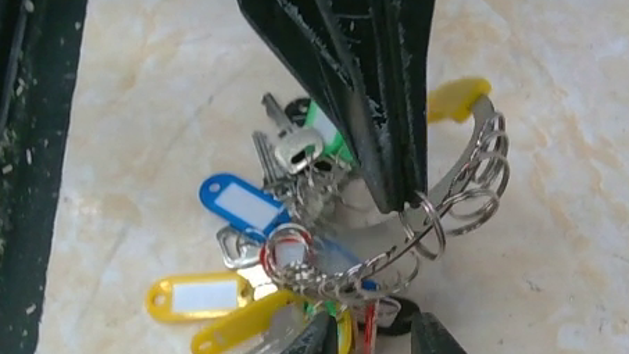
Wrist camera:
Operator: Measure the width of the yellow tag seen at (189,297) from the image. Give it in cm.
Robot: approx. 2.1 cm
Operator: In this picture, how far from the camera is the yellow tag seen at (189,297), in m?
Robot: approx. 0.250 m
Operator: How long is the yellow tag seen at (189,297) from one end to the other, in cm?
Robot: approx. 4.8 cm
